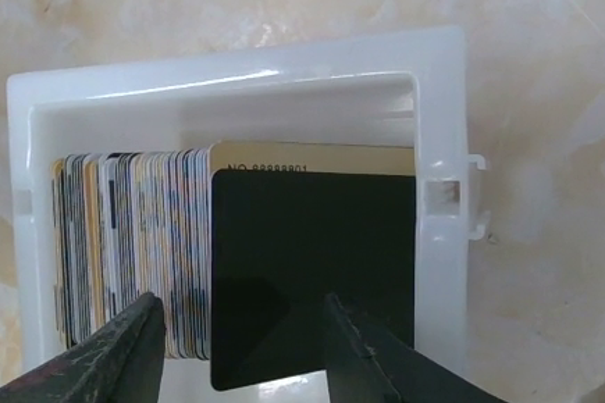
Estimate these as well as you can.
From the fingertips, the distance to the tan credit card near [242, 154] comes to 4cm.
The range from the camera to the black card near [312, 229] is 15cm.
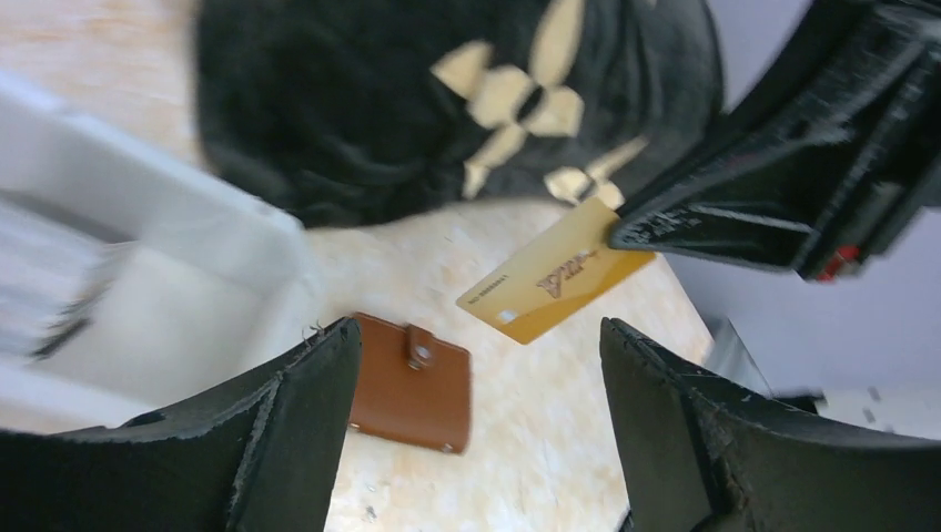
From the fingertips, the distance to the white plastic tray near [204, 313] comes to 21cm.
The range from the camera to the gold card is 23cm.
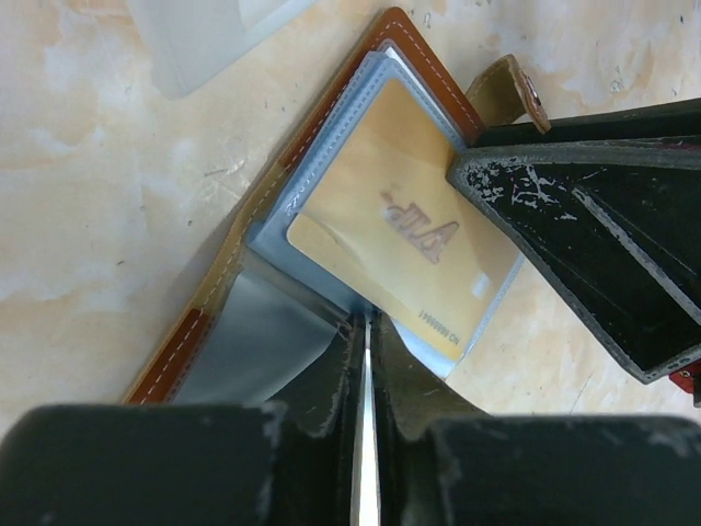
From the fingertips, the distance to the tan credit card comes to 3cm.
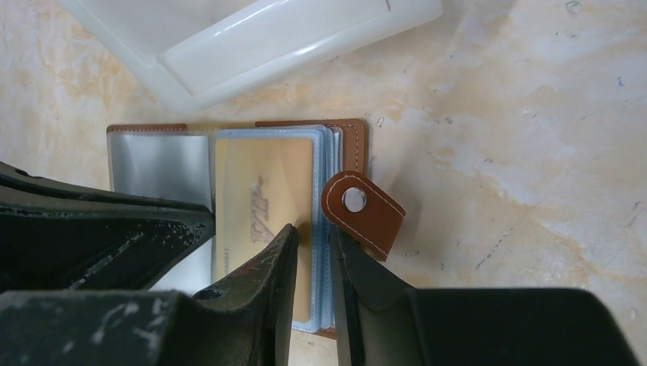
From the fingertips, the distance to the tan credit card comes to 4cm.
